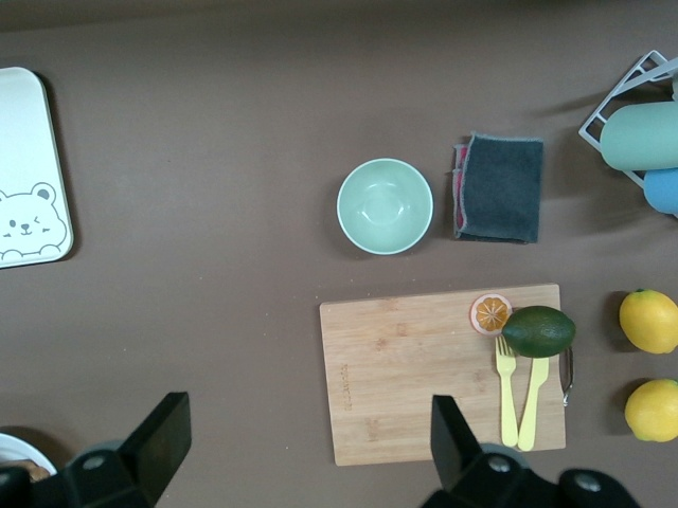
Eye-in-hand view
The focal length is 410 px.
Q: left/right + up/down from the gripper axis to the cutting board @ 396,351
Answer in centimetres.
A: Move the gripper 9.1 centimetres to the right and 12.1 centimetres down.
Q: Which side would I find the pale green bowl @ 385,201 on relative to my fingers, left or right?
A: That's right.
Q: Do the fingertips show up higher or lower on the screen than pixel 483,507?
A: The fingertips are higher in the picture.
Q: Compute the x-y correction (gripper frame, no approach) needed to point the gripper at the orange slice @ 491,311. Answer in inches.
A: To center the orange slice @ 491,311 on the tool axis, the gripper moves 8.6 inches to the right and 2.4 inches down.
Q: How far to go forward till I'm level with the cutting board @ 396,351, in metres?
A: That'd be 0.395 metres.
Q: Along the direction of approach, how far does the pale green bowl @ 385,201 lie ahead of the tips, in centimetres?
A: About 40.1 centimetres.
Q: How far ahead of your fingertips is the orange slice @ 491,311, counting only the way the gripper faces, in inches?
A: Approximately 15.3 inches.
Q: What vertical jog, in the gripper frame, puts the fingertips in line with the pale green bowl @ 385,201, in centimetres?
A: The gripper should go 8.7 centimetres up.
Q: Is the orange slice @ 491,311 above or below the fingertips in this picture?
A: The orange slice @ 491,311 appears above the fingertips in the picture.
